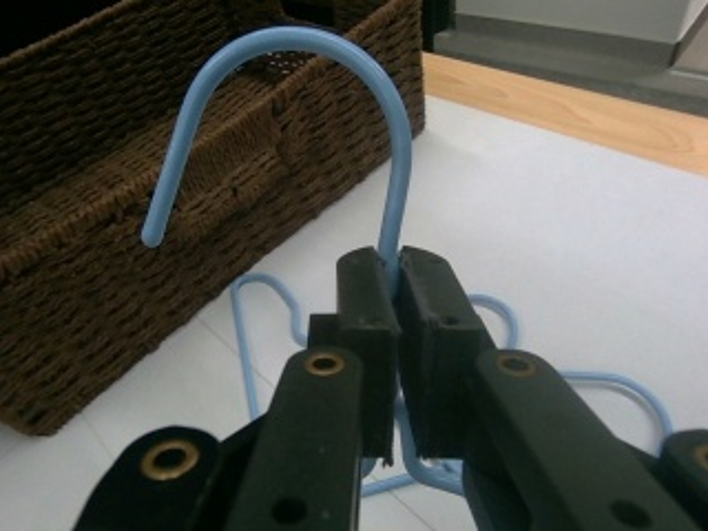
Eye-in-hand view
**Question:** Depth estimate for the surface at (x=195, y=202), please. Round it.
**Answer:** Around 28cm

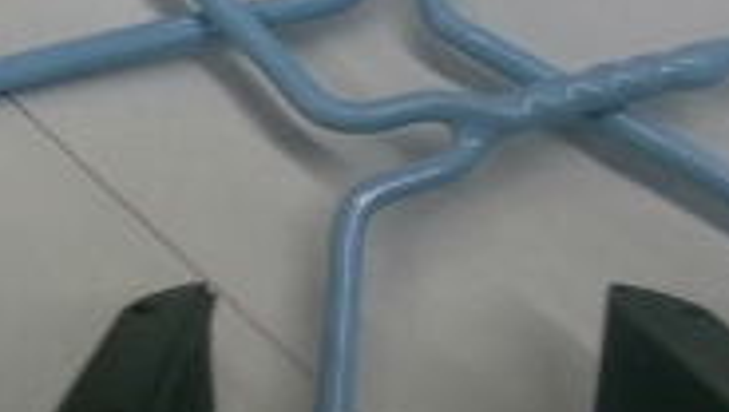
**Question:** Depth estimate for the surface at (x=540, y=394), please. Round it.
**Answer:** Around 11cm

